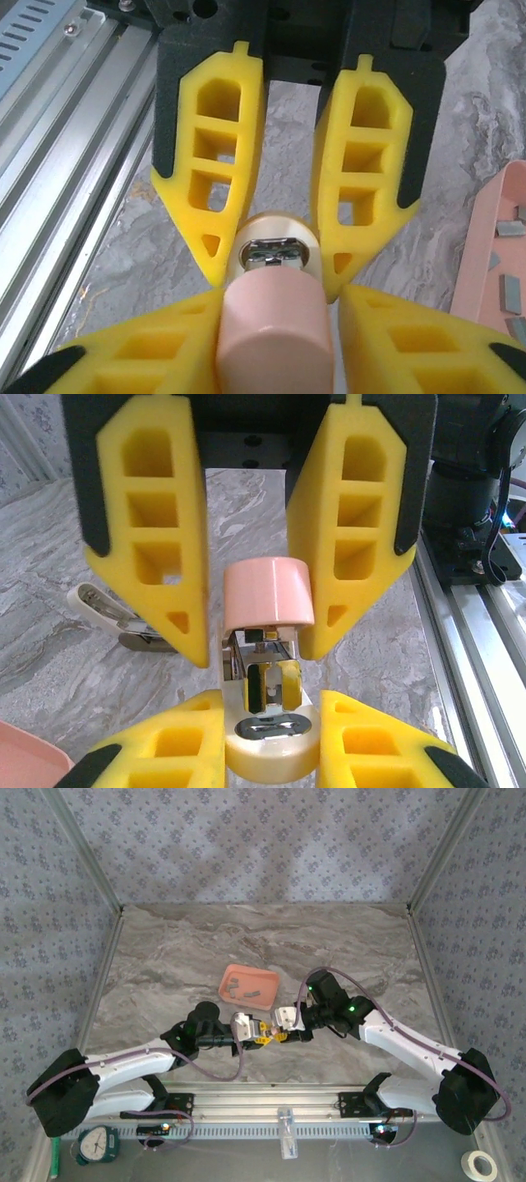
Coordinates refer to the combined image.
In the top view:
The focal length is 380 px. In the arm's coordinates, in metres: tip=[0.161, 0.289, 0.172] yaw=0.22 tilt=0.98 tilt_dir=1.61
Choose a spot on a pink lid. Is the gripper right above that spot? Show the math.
Pink lid: pixel (274, 337)
Going straight down, the gripper lands at: (286, 305)
Gap right in the image ≈ -0.009 m
Gap up in the image ≈ -0.010 m
Image right, in the arm's axes = (cos(yaw), sin(yaw)) = (cos(0.22), sin(0.22)) = (0.976, 0.218)
Image up, in the arm's axes = (-sin(yaw), cos(yaw)) = (-0.218, 0.976)
Move = gap right * image right + gap up * image up = -0.009 * (0.976, 0.218) + (-0.010) * (-0.218, 0.976) = (-0.007, -0.012) m
Target = tip + move = (0.161, 0.289) + (-0.007, -0.012) = (0.154, 0.277) m
Distance to move = sqrt((-0.007)^2 + (-0.012)^2) = 0.014 m
Lined up (within 0.02 m)? 0.014 < 0.02, so yes
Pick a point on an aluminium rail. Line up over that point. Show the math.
Aluminium rail: pixel (60, 115)
Going straight down, the gripper lands at: (286, 305)
Gap right in the image ≈ -0.128 m
Gap up in the image ≈ 0.153 m
Image right, in the arm's axes = (cos(yaw), sin(yaw)) = (cos(0.22), sin(0.22)) = (0.976, 0.218)
Image up, in the arm's axes = (-sin(yaw), cos(yaw)) = (-0.218, 0.976)
Move = gap right * image right + gap up * image up = -0.128 * (0.976, 0.218) + 0.153 * (-0.218, 0.976) = (-0.158, 0.121) m
Target = tip + move = (0.161, 0.289) + (-0.158, 0.121) = (0.003, 0.410) m
Distance to move = sqrt((-0.158)^2 + 0.121^2) = 0.199 m
Lined up to begin with (within 0.02 m)? 0.199 >= 0.02, so no
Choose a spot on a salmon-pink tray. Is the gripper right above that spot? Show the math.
Salmon-pink tray: pixel (475, 268)
Going straight down, the gripper lands at: (286, 305)
Gap right in the image ≈ 0.165 m
Gap up in the image ≈ 0.045 m
Image right, in the arm's axes = (cos(yaw), sin(yaw)) = (cos(0.22), sin(0.22)) = (0.976, 0.218)
Image up, in the arm's axes = (-sin(yaw), cos(yaw)) = (-0.218, 0.976)
Move = gap right * image right + gap up * image up = 0.165 * (0.976, 0.218) + 0.045 * (-0.218, 0.976) = (0.151, 0.080) m
Target = tip + move = (0.161, 0.289) + (0.151, 0.080) = (0.312, 0.369) m
Distance to move = sqrt(0.151^2 + 0.080^2) = 0.171 m
Lined up (within 0.02 m)? 0.171 >= 0.02, so no
